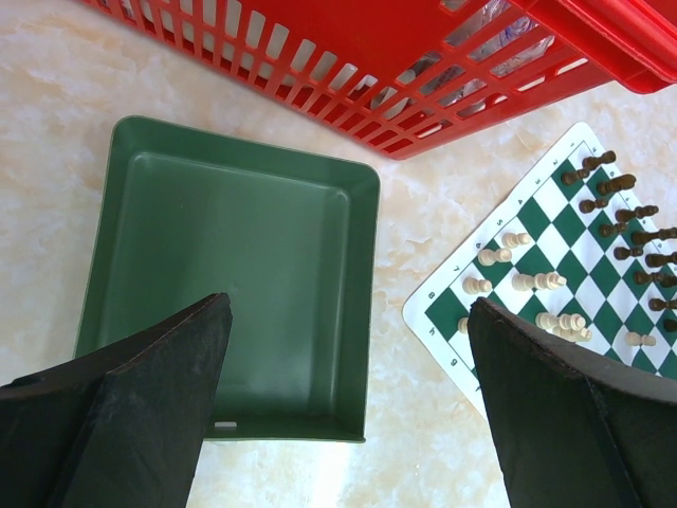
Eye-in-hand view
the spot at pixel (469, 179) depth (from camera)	415 millimeters.
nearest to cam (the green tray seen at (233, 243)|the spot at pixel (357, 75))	The spot at pixel (357, 75).
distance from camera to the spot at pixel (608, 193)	480 millimeters.
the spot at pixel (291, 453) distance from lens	324 millimeters.
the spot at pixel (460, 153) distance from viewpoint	416 millimeters.
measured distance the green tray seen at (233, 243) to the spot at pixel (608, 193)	431 millimeters.
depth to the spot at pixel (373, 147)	358 millimeters.
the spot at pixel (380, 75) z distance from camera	258 millimeters.
